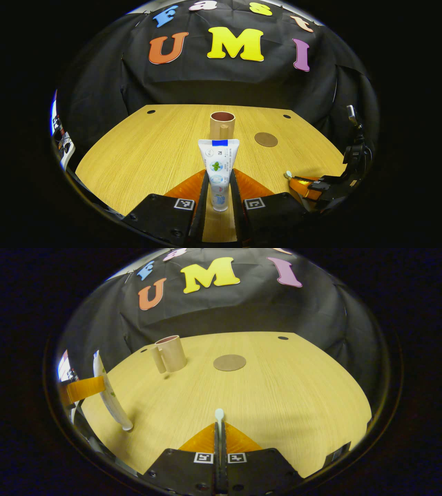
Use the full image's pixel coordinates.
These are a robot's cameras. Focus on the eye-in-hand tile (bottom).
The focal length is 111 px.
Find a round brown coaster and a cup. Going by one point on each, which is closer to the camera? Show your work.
Round brown coaster: at (229, 362), depth ≈ 32.6 cm
Cup: at (170, 353), depth ≈ 28.1 cm
Comparison: 28.1 < 32.6
Closer: cup
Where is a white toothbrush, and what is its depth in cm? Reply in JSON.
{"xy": [219, 414], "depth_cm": 16.0}
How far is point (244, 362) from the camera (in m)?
0.314
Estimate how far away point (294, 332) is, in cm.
53.6
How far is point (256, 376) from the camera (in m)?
0.254
